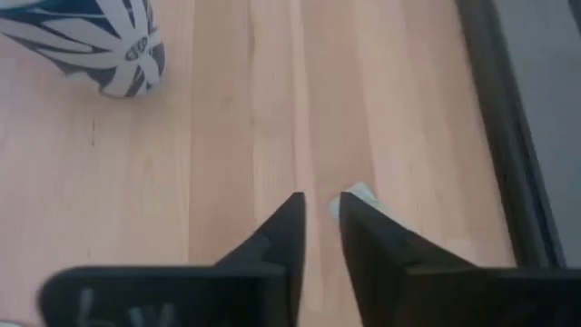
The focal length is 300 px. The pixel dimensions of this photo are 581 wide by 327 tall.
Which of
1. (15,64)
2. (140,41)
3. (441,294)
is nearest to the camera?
(441,294)

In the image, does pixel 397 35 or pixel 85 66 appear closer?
pixel 85 66

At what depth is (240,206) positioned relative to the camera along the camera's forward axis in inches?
8.49

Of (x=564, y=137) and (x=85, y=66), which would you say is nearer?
(x=85, y=66)

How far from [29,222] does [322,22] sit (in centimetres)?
27.5

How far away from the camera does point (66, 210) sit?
8.19 inches

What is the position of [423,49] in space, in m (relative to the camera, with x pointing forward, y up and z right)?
(0.257, 0.100, 0.118)

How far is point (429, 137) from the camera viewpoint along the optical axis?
0.778ft

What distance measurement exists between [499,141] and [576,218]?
0.239 ft

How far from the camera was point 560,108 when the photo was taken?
23.3cm

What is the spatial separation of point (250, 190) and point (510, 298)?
192mm

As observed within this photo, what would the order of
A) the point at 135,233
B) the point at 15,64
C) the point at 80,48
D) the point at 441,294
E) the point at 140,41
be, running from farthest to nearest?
the point at 15,64, the point at 135,233, the point at 140,41, the point at 80,48, the point at 441,294

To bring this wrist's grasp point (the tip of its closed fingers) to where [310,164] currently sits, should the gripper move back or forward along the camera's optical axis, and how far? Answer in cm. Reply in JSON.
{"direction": "forward", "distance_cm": 11.7}

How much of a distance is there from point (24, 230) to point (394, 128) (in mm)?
283

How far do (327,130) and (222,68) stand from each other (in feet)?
0.33

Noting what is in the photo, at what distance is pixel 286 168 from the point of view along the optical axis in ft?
0.74

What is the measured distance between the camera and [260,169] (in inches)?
8.79

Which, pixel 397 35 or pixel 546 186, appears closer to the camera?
pixel 546 186

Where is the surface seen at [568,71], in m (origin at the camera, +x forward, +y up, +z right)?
(0.244, 0.077, 0.234)

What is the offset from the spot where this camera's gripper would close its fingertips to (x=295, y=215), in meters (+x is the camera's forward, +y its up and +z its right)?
(-0.023, 0.003, -0.009)

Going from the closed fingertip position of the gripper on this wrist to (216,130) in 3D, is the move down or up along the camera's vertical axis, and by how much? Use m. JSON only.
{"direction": "up", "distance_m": 0.044}

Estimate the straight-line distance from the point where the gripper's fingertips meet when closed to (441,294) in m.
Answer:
0.06

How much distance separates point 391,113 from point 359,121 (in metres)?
0.03

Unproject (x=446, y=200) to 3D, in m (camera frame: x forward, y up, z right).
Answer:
(0.226, -0.028, 0.121)

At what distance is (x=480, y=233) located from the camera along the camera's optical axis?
8.71 inches

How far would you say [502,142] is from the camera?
0.754 ft

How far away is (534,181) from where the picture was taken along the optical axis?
21.4 centimetres
